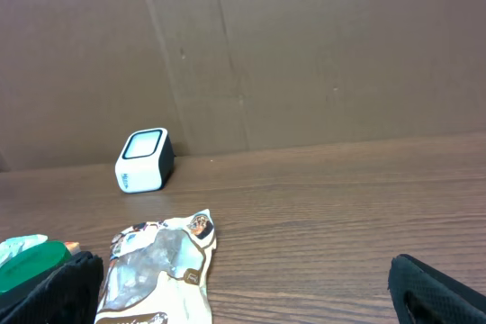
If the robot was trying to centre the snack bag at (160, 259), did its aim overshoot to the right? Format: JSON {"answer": "yes"}
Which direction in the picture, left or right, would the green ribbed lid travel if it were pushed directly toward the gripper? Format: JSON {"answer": "right"}
